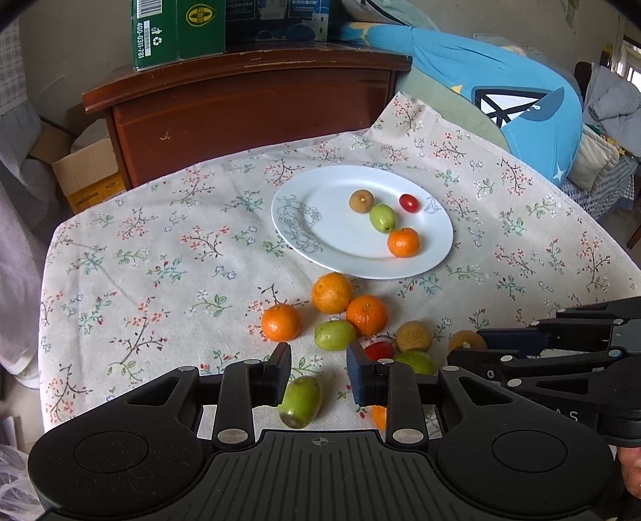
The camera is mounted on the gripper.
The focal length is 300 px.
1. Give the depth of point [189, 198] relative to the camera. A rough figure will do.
Roughly 14 inches.
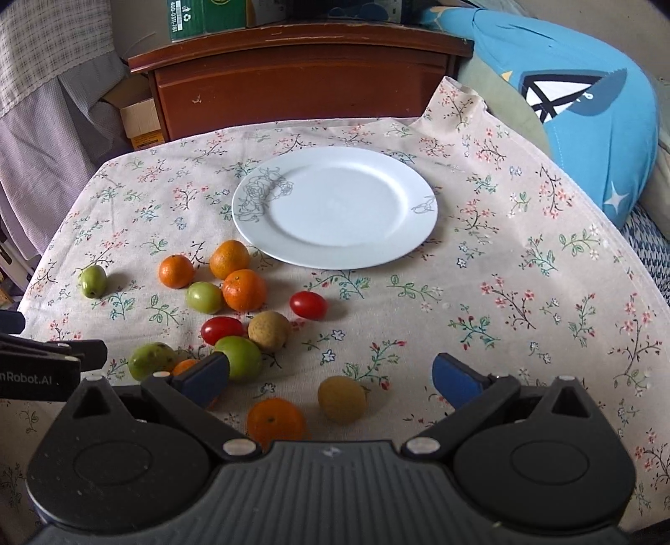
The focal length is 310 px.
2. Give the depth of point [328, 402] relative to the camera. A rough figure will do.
Roughly 7 inches.
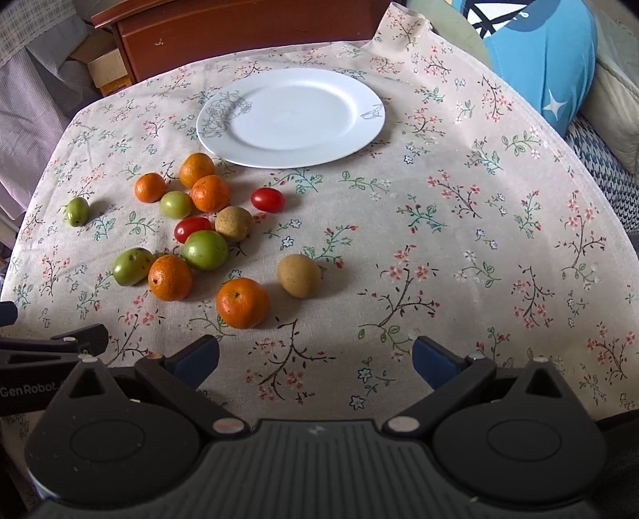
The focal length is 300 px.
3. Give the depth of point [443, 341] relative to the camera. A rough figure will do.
Roughly 7 inches.
